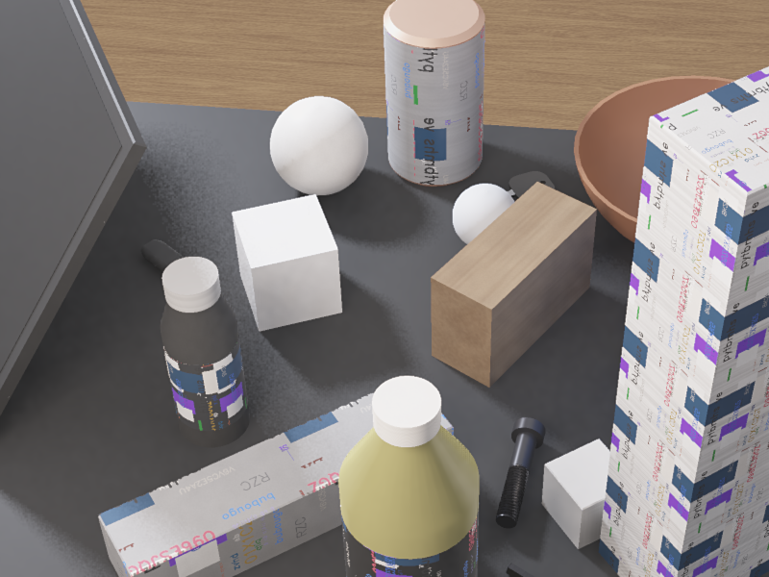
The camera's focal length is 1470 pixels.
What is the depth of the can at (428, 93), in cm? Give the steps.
Real size ~ 6.4 cm
Edge pixels: (385, 93), (483, 93)
Size in the image = 483 - 385 = 98 px
Depth = focal length * real size / size in the image = 1470 * 6.4 / 98 = 96.0 cm
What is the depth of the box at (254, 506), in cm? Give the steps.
Real size ~ 5.8 cm
Edge pixels: (232, 454), (276, 554)
Size in the image = sqrt((276 - 232)**2 + (554 - 454)**2) = 109 px
Depth = focal length * real size / size in the image = 1470 * 5.8 / 109 = 78.2 cm
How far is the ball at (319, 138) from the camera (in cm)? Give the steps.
Real size ~ 6.5 cm
Edge pixels: (319, 97), (319, 194)
Size in the image = 194 - 97 = 97 px
Depth = focal length * real size / size in the image = 1470 * 6.5 / 97 = 98.5 cm
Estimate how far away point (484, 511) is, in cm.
81.4
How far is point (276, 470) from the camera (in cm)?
78.8
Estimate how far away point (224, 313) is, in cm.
79.9
